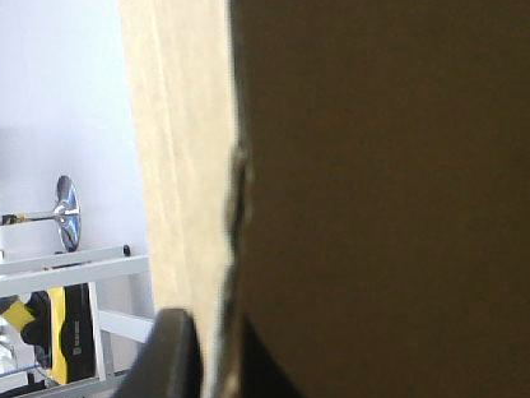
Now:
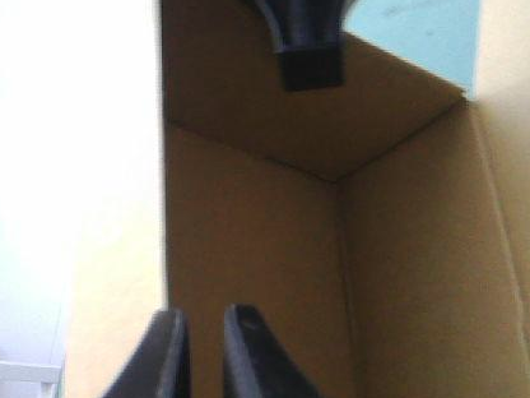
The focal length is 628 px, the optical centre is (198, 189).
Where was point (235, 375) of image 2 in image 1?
on the gripper
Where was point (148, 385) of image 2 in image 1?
on the gripper
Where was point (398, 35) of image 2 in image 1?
out of view
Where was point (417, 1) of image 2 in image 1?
out of view
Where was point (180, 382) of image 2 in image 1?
on the gripper
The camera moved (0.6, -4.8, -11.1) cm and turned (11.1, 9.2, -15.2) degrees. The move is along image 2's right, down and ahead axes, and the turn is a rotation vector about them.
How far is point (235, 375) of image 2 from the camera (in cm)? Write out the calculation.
Same point in image 1: it moves with the camera, so can't triangulate
Depth ≈ 9.5 cm
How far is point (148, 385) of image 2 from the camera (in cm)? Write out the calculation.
Same point in image 1: it moves with the camera, so can't triangulate
Depth ≈ 8.8 cm
